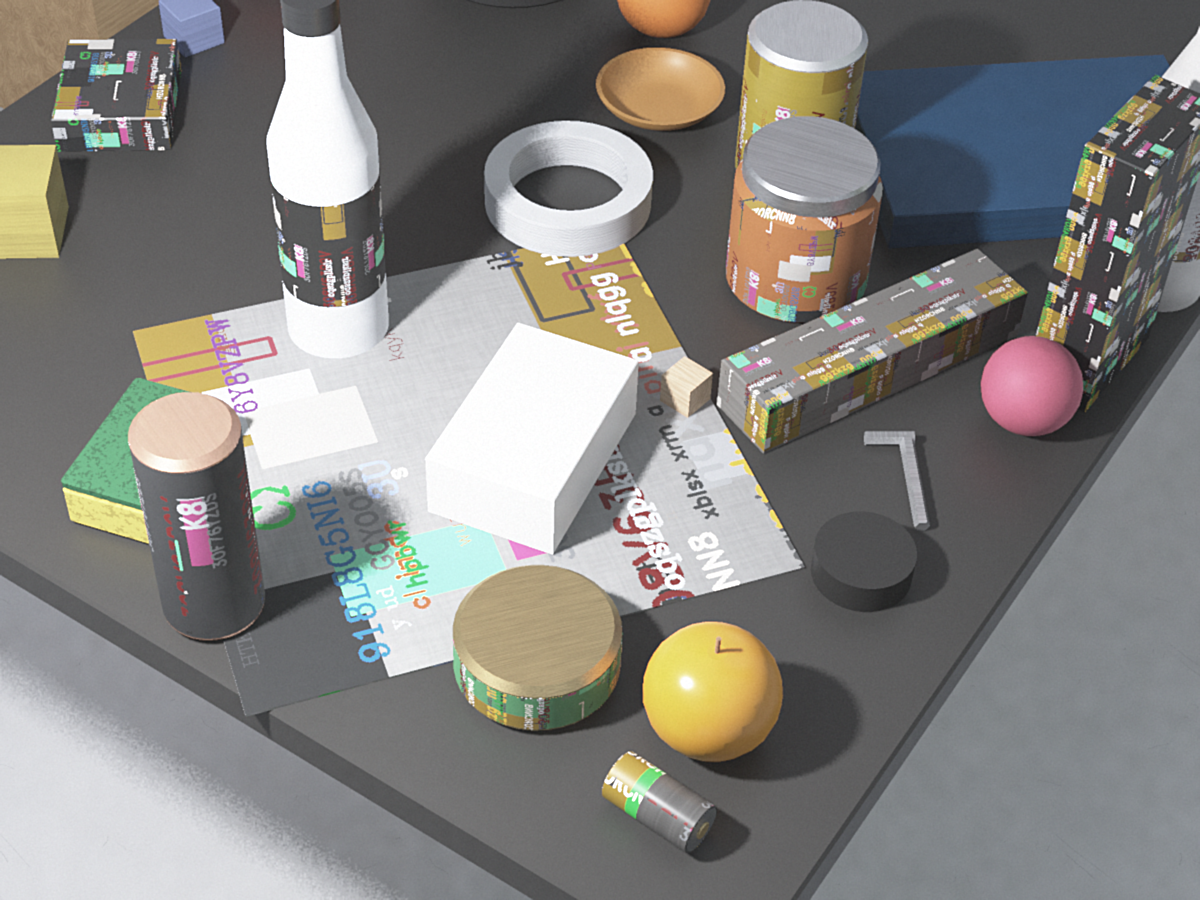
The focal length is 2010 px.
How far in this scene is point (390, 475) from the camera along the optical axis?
1117mm

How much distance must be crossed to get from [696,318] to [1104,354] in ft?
0.792

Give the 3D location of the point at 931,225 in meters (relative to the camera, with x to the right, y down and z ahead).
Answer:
(0.207, -0.140, 1.255)

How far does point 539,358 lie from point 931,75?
1.303 ft

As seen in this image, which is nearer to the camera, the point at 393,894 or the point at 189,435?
the point at 189,435

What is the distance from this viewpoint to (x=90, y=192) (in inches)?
50.42

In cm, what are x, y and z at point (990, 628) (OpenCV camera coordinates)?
(20.9, 9.6, 107.7)

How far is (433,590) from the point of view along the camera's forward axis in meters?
1.060

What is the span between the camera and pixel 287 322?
119.1 centimetres

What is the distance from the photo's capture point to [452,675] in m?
1.024

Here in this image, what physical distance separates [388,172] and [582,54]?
0.185m

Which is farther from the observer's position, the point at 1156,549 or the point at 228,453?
the point at 1156,549

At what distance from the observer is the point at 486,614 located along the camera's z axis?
1.005 m

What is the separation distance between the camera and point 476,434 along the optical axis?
1.080 metres

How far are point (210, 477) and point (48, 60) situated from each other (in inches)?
59.73

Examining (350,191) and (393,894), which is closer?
(350,191)

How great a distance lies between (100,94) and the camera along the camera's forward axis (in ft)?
4.293
